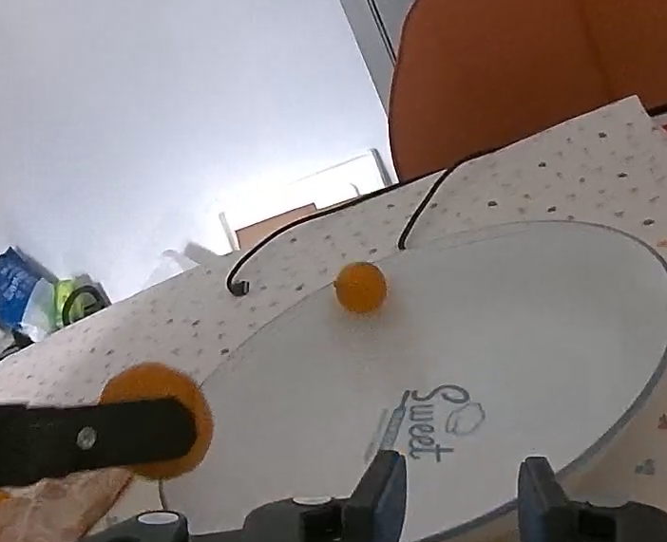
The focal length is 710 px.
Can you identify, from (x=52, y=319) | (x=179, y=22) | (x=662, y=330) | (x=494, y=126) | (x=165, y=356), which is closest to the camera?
(x=662, y=330)

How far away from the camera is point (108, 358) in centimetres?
54.0

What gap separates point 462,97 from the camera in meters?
0.712

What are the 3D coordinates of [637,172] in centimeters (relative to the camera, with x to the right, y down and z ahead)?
(18.9, -6.4, 41.6)

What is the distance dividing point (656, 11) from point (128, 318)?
61.1 centimetres

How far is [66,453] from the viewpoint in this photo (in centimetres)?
15.8

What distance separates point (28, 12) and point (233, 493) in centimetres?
191.1

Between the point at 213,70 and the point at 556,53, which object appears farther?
the point at 213,70

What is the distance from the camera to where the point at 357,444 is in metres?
0.281

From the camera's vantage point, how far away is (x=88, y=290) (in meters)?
2.017

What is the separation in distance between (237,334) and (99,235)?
1686mm

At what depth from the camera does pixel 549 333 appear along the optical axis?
27.8 centimetres

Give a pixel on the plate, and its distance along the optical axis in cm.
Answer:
(532, 327), 28.7 cm

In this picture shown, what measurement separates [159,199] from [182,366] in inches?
61.57

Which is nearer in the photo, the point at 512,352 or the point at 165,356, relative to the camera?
the point at 512,352

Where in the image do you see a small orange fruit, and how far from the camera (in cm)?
[362,286], 33.1 cm

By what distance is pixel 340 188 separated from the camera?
1.843 meters

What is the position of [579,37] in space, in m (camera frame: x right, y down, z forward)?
(0.258, -0.258, 0.709)

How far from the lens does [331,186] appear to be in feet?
6.051
